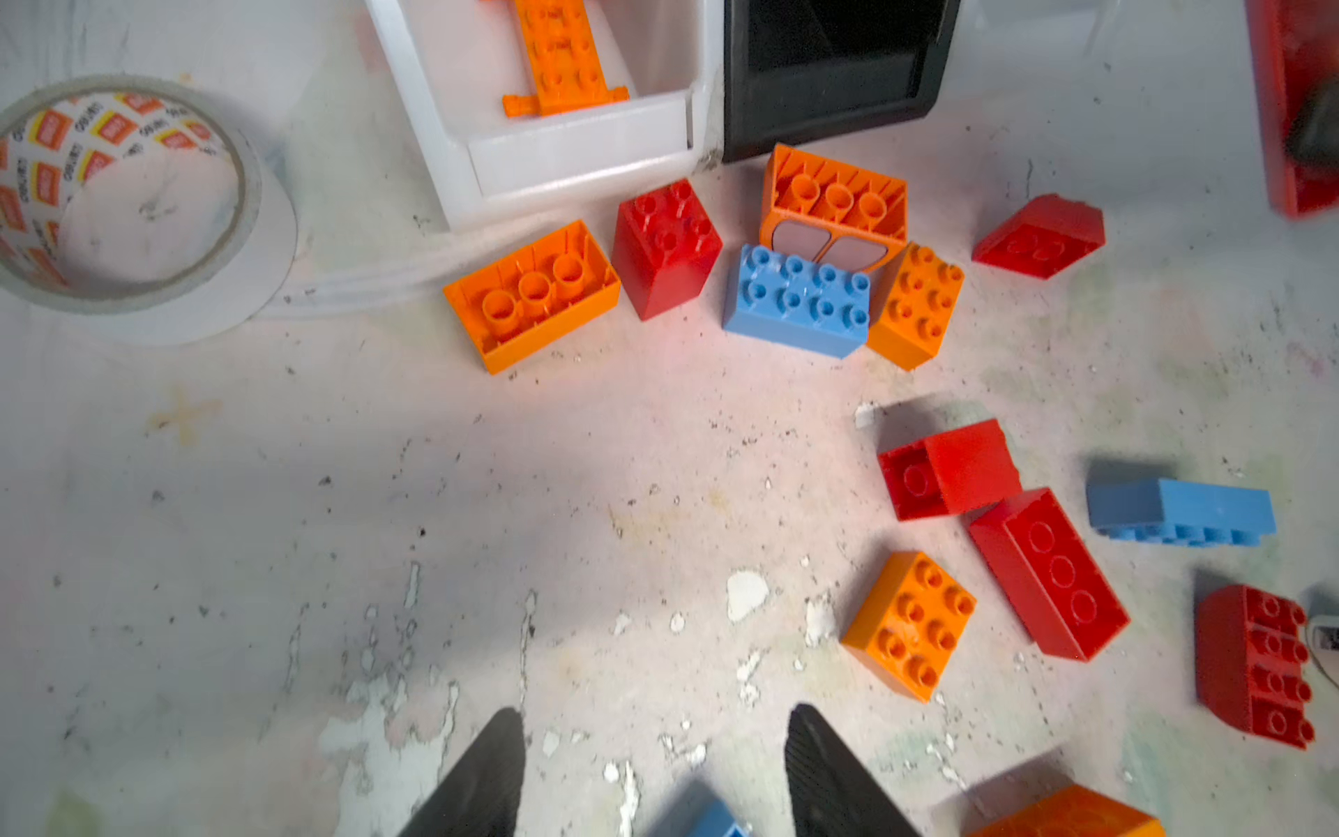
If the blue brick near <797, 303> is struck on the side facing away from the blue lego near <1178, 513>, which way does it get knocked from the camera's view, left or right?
right
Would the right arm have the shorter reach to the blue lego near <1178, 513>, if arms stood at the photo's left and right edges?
yes
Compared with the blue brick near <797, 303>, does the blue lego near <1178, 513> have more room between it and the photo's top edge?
yes
